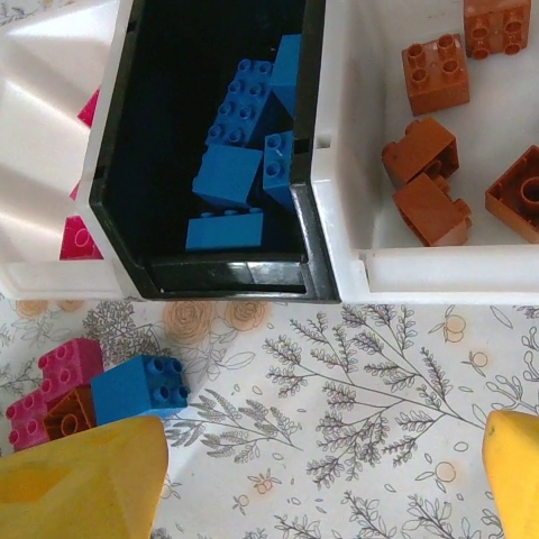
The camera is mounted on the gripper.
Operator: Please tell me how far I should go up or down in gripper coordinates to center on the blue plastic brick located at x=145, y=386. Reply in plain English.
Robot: In the tool frame, the vertical correction needed to align with the blue plastic brick located at x=145, y=386 is 8.7cm down.
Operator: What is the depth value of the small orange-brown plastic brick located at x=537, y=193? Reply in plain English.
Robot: Estimated at 20.4cm.
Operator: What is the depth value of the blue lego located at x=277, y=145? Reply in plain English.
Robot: Estimated at 22.8cm.
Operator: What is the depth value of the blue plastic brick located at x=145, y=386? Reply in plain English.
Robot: Estimated at 23.7cm.
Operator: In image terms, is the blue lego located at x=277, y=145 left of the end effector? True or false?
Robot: true
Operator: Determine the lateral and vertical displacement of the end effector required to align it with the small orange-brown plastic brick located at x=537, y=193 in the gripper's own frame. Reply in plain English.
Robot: Move 10.2cm to the right and 1.7cm up to align with the small orange-brown plastic brick located at x=537, y=193.
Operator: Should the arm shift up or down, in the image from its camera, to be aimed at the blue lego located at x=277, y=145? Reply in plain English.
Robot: Up.
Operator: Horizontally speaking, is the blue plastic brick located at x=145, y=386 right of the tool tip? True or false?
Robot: false
